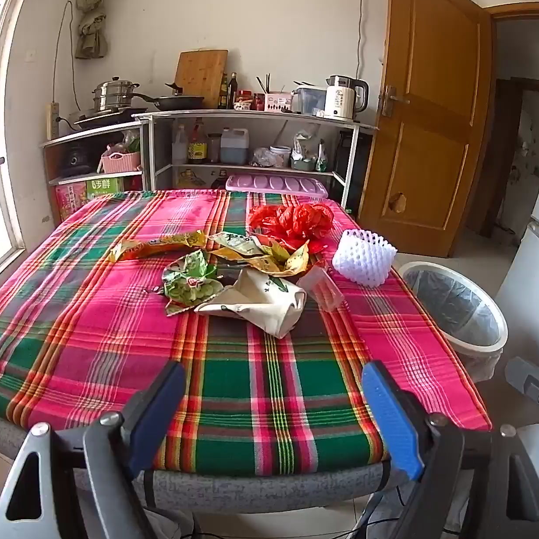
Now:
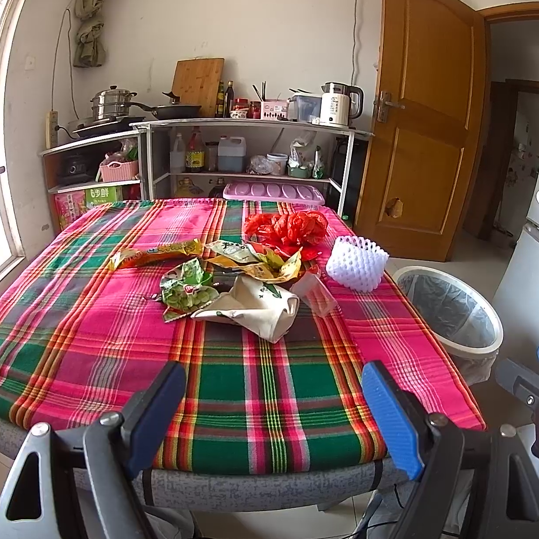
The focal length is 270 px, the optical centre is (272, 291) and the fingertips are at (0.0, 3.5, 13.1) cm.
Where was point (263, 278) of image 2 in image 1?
[269, 271]
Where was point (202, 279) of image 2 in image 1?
[205, 271]
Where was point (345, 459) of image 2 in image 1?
[354, 459]
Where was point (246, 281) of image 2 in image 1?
[251, 274]
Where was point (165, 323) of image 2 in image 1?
[168, 317]
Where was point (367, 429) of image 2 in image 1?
[375, 428]
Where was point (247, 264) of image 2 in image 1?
[252, 256]
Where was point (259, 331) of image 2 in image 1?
[265, 325]
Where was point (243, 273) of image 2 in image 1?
[249, 265]
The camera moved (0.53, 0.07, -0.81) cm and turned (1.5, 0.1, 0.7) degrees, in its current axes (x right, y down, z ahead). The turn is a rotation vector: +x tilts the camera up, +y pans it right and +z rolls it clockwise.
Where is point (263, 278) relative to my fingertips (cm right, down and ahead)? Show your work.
Match in image 1: (269, 271)
Lens distortion: small
Corrected for the turn = (269, 271) rotated by (-1.5, -0.1, -0.7) degrees = (268, 278)
Disparity in x = 268 - 263 = 5 px, too small to triangulate
Depth ~ 28.0 cm
Right of the camera = (x - centre x) * depth / focal length = (263 - 272) * 28.0 / 270 = -0.9 cm
Down from the camera = (y - centre y) * depth / focal length = (278 - 291) * 28.0 / 270 = -1.3 cm
From the fingertips = (right, down, depth) - fingertips = (-0.9, -1.3, 28.0) - (0.0, 3.5, 13.1) = (-0.9, -4.8, 14.9) cm
Between the fingers? no
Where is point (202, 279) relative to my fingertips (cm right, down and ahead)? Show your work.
Match in image 1: (205, 271)
Lens distortion: small
Corrected for the turn = (205, 271) rotated by (-1.5, -0.1, -0.7) degrees = (204, 279)
Disparity in x = 204 - 202 = 2 px, too small to triangulate
Depth ~ 27.0 cm
Right of the camera ~ -7.2 cm
Down from the camera ~ -1.2 cm
From the fingertips = (right, down, depth) - fingertips = (-7.2, -1.2, 27.0) - (0.0, 3.5, 13.1) = (-7.2, -4.7, 13.9) cm
Between the fingers? no
